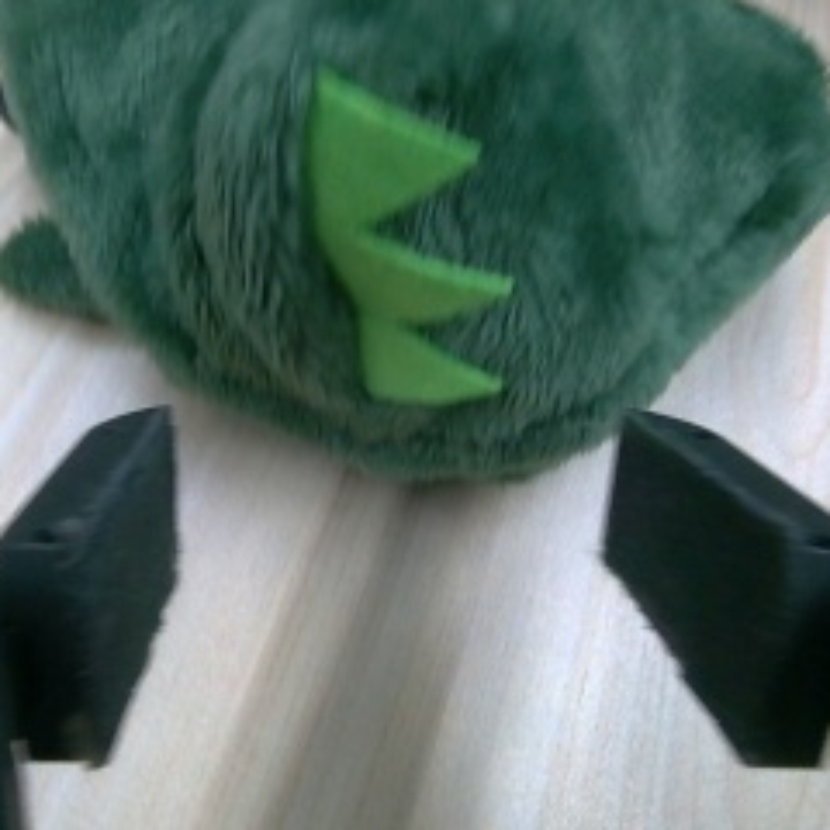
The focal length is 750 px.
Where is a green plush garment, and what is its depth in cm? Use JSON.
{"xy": [575, 181], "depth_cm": 9.7}
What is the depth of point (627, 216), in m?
0.10
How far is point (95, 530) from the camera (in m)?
0.07
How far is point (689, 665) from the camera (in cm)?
8.4
